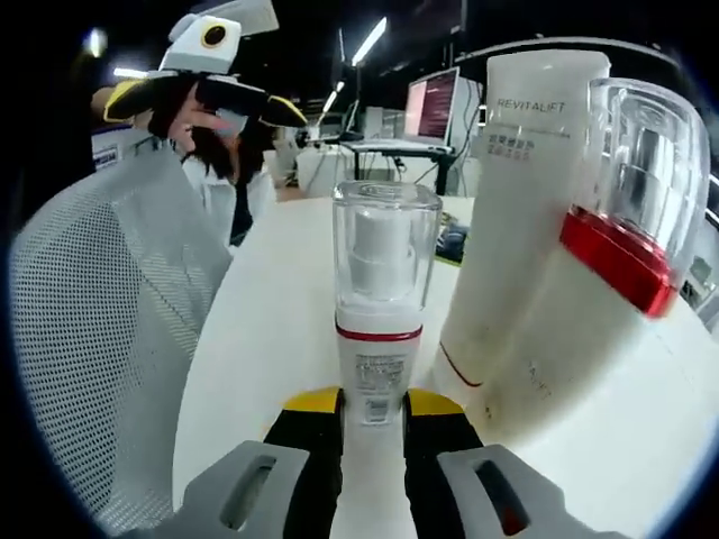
### Less than 0.05 m between the lens and the point at (x=388, y=308)? Write 1 for yes and 0 for no.
0

### What is the depth value of the point at (x=316, y=152)?
1.608 m.

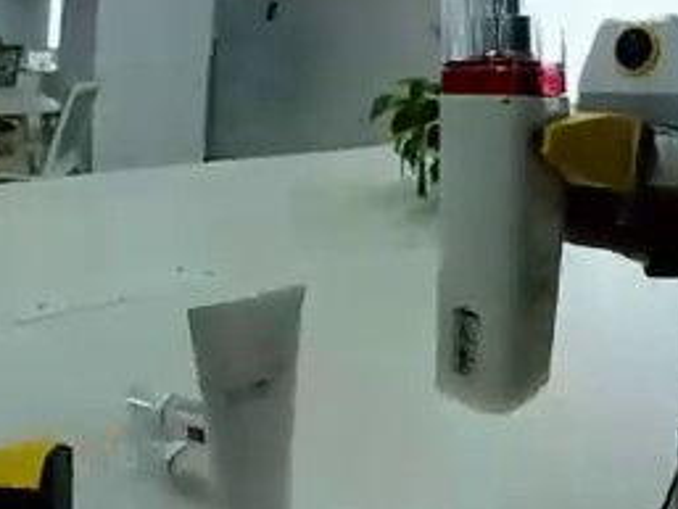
### Less than 0.6 m between the lens and the white squeeze tube seen at (x=249, y=415)? Write 1 for yes and 0 for no.
1

### What is the depth value of the point at (x=323, y=309)?
0.664 m.

